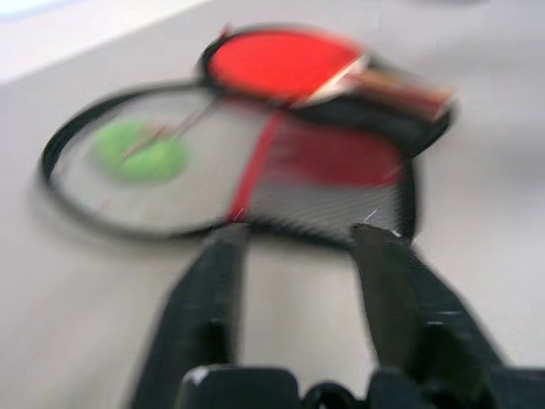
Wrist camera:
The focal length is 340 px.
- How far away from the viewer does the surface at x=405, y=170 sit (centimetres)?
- 24.2 cm
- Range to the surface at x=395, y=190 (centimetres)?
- 23.2 cm
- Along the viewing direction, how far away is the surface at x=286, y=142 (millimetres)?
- 263 mm
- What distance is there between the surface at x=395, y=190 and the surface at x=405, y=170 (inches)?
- 0.8 in
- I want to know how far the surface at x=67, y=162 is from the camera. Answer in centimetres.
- 25.3 cm
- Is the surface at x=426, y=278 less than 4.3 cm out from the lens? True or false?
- False
